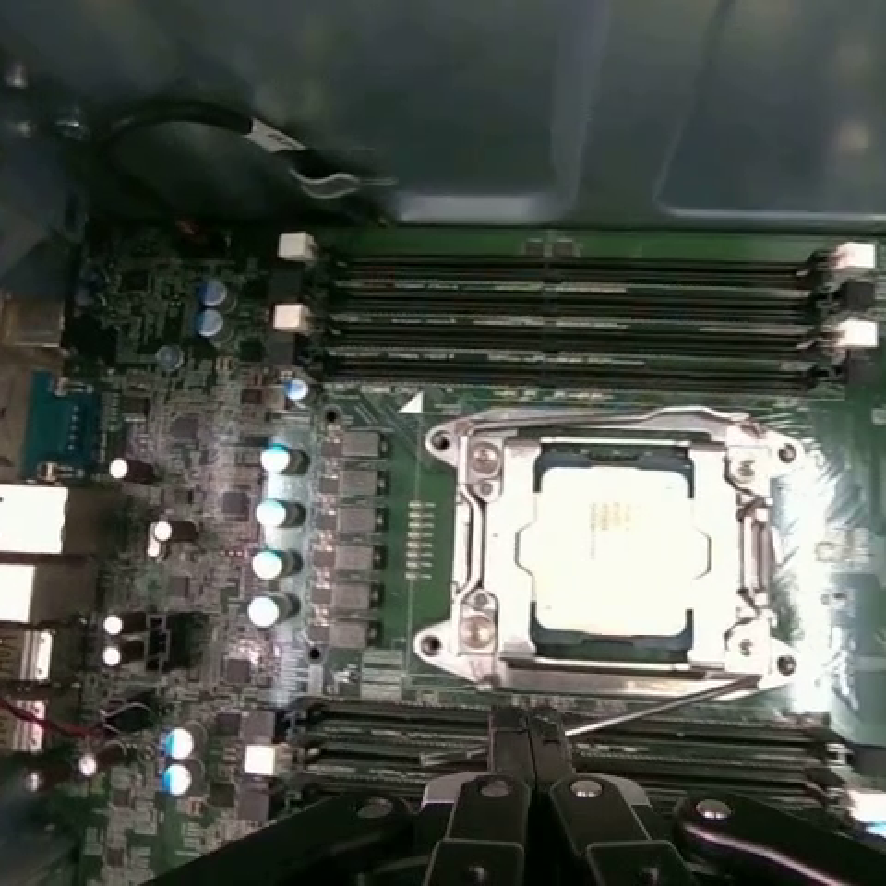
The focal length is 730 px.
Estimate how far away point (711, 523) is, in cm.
19.0
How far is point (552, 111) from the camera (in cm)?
15.8
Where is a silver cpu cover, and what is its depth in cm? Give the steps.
Position in the image: (608, 526)
Edges: (455, 542), (771, 556)
Apparent size = √((771 - 455)² + (556 - 542)²) = 316 px
Actual size ≈ 8.3 cm
Depth = focal length × actual size / apparent size = 730 × 8.3 / 316 = 19.2 cm
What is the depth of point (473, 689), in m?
0.196
